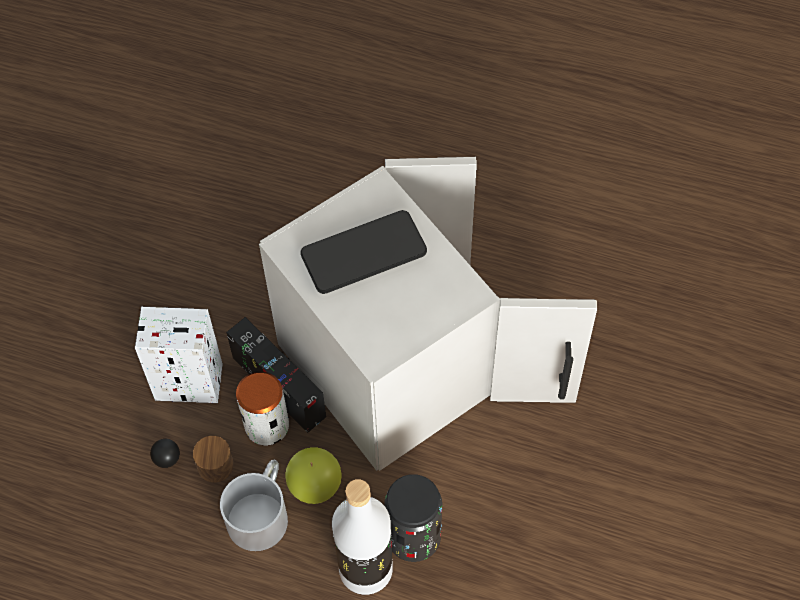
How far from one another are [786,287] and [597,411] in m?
0.37

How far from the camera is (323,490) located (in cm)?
201.6

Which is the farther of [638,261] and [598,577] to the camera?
[638,261]

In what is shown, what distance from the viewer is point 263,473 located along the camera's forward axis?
202.0 centimetres

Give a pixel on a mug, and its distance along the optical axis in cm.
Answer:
[255,509], 206.0 cm

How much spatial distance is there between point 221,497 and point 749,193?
984 mm

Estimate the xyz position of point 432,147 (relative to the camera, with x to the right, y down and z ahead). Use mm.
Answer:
(54, -252, 2365)

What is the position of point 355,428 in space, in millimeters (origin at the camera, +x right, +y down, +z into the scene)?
(-64, 185, 2054)

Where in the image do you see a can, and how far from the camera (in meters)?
[262,408], 2.007 meters

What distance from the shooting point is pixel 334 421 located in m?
2.13

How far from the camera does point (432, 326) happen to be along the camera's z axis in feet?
6.13

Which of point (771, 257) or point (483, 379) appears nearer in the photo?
point (483, 379)

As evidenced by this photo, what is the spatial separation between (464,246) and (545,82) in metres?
0.41

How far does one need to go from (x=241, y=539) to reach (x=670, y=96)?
104.3cm

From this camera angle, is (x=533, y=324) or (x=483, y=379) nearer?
(x=533, y=324)

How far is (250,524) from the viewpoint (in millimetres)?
2049

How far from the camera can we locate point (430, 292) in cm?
189.2

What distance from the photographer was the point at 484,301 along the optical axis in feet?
6.18

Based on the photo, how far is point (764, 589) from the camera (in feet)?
6.56
